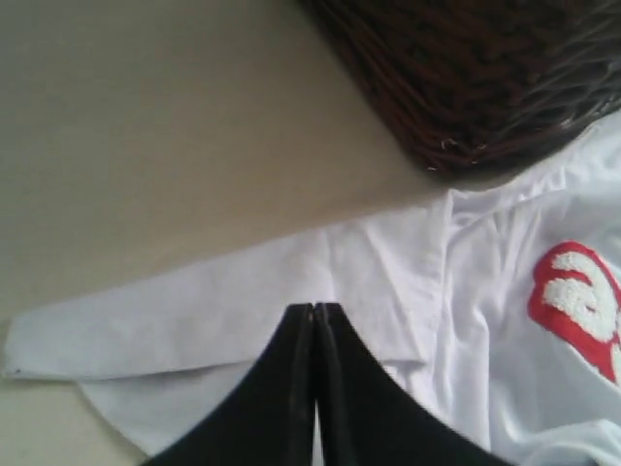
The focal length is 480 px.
I'd like the distance from the camera to the surface at (470,33).
=> 20.9 centimetres.
Checking: how far is the surface at (162,449) from my camera right now?
=> 17.8 centimetres.
closest to cam between the surface at (180,83) and the surface at (559,94)?
=> The surface at (559,94).
What is the direct line distance between the surface at (32,173) and the surface at (200,132)?
=> 8.3 centimetres.
Compared with the surface at (275,378), is the surface at (32,173) closer to the camera?
=> No.
From the camera, how far is the surface at (200,132)?
=> 26.3 centimetres.
